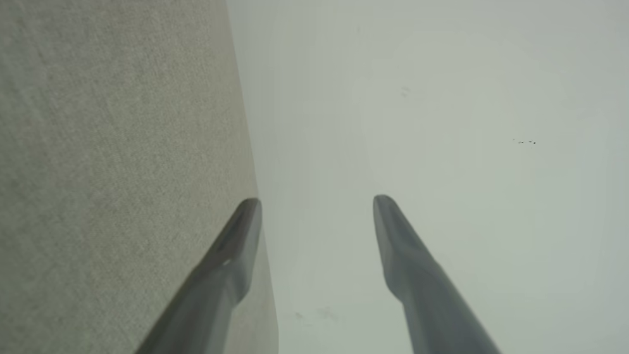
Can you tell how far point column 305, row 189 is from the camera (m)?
0.706 m
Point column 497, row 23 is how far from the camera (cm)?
49.8 cm
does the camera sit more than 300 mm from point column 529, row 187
Yes
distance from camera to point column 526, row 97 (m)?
0.560 m
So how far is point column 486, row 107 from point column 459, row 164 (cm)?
12.9 cm
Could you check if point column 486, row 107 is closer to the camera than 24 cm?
No
